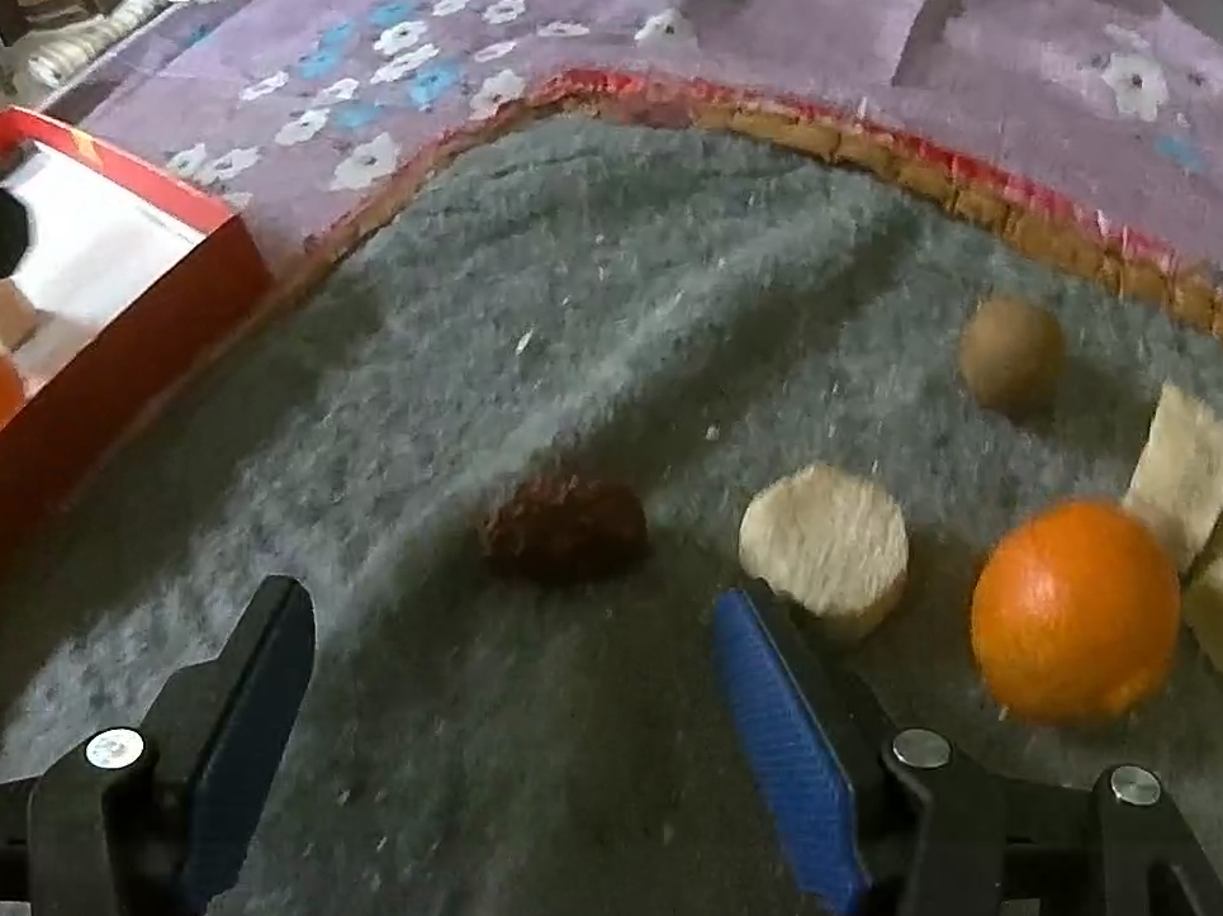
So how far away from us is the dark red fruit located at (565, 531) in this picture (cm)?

13 cm

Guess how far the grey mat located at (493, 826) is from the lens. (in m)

0.11 m

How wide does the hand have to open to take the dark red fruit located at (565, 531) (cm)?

3 cm

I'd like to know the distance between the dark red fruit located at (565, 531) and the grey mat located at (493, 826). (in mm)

51 mm

